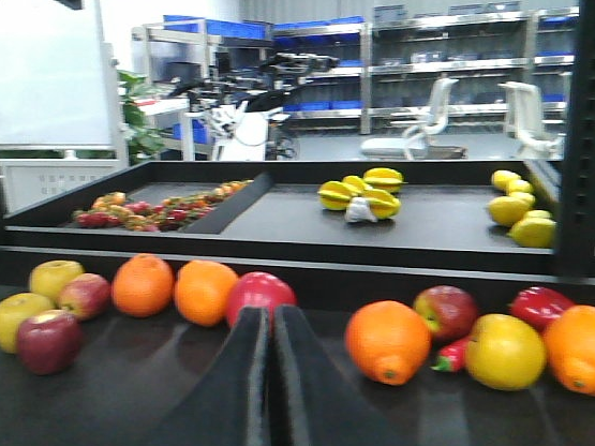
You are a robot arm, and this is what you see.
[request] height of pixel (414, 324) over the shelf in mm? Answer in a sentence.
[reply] Pixel (414, 324) is 71 mm above the shelf.
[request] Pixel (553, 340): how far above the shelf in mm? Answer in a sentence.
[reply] Pixel (553, 340) is 58 mm above the shelf.
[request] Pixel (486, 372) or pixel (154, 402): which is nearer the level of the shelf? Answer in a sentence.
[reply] Of pixel (486, 372) and pixel (154, 402), pixel (154, 402) is lower.
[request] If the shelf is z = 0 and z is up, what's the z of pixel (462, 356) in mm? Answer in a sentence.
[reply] Pixel (462, 356) is 25 mm above the shelf.
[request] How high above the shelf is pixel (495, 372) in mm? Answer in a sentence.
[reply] Measured up from the shelf, pixel (495, 372) is at 37 mm.
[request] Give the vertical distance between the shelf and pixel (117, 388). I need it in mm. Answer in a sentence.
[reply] Measured up from the shelf, pixel (117, 388) is at 0 mm.
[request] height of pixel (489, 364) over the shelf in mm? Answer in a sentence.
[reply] Pixel (489, 364) is 45 mm above the shelf.
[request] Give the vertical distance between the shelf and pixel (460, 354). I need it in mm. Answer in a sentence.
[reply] Relative to the shelf, the height of pixel (460, 354) is 26 mm.
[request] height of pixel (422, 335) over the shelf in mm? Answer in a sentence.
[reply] Measured up from the shelf, pixel (422, 335) is at 60 mm.
